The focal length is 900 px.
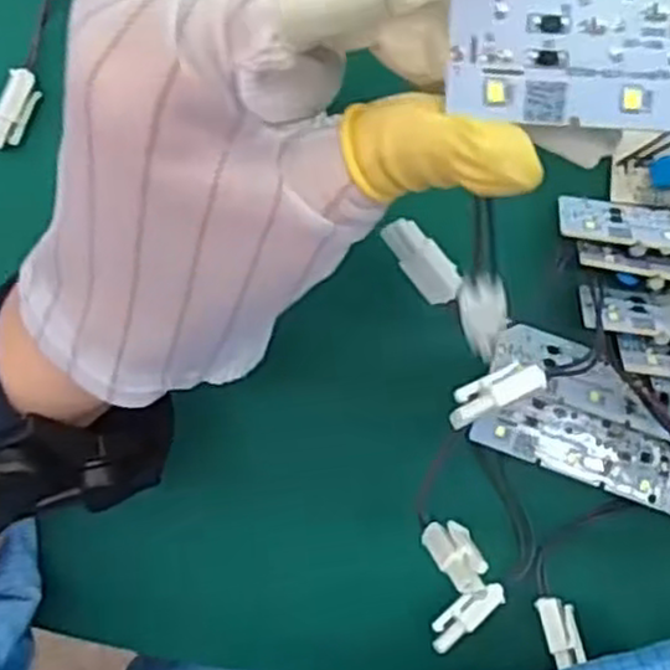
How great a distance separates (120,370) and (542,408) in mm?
139

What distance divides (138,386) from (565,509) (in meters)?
0.152

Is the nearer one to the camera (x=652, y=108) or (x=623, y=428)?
(x=652, y=108)

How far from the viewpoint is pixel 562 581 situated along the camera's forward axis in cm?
28.7

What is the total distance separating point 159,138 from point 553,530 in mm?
193

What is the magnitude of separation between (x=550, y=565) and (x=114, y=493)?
0.450ft

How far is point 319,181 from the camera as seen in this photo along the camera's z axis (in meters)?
0.168

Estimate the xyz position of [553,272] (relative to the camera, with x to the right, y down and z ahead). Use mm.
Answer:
(70, -20, 281)

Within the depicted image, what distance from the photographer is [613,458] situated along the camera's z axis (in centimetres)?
27.8

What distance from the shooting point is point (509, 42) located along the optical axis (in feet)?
0.487

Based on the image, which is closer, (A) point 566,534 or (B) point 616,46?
(B) point 616,46

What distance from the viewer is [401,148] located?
15.6 centimetres

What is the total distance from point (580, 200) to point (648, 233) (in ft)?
0.083

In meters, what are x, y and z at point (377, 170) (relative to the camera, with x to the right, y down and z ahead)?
(0.008, -0.030, 0.160)

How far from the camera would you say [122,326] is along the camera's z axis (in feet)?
0.623

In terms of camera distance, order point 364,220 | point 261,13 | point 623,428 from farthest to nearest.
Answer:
point 623,428
point 364,220
point 261,13

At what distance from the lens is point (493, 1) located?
14.6 centimetres

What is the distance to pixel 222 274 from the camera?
6.95 inches

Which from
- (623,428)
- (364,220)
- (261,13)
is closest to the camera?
(261,13)

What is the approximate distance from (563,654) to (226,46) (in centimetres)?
21.3

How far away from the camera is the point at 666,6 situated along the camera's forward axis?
0.143 m

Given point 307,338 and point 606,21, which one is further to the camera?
point 307,338

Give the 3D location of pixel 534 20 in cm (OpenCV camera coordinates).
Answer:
(3.4, -5.3, 14.6)
